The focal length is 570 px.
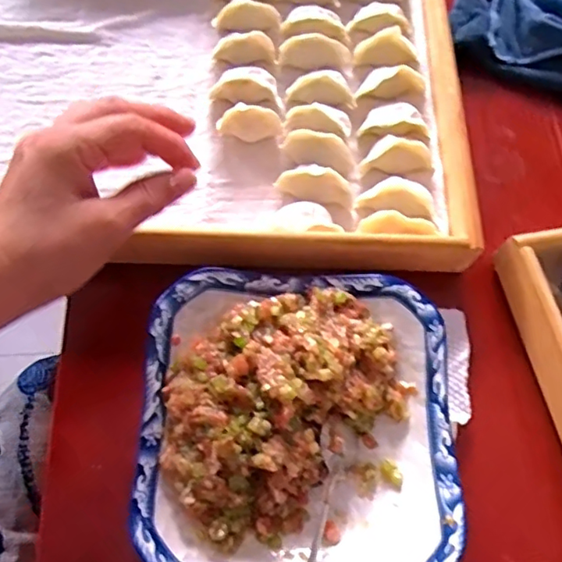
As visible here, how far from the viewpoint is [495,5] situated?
0.507m

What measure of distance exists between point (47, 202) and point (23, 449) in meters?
0.282

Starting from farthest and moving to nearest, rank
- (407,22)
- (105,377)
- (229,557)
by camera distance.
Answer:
(407,22) > (105,377) > (229,557)

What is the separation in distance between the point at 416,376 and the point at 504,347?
0.077 meters

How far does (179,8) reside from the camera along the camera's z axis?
0.538 meters

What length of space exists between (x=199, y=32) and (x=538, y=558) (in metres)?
0.465

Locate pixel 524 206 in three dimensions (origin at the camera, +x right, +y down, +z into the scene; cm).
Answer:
(19.1, -5.9, 45.4)

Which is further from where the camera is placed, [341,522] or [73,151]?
[341,522]

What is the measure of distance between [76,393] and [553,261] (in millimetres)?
334

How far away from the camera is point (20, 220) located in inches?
10.20

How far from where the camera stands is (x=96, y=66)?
47.5 centimetres

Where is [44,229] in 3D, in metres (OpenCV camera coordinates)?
(-0.109, -0.024, 0.258)

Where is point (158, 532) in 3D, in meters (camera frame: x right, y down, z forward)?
(-0.067, 0.137, 0.314)

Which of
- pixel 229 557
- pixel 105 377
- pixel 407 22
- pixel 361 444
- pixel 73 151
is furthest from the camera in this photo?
pixel 407 22

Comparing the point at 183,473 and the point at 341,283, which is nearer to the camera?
the point at 183,473

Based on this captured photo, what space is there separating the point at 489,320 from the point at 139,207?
259 millimetres

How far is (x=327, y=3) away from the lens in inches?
19.48

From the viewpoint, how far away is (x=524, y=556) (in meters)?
0.353

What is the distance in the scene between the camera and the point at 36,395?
0.478 m

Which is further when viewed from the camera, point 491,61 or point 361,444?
point 491,61

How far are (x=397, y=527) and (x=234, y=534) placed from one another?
93mm

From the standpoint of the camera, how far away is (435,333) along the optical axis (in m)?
0.364

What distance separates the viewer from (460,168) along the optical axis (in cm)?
41.7
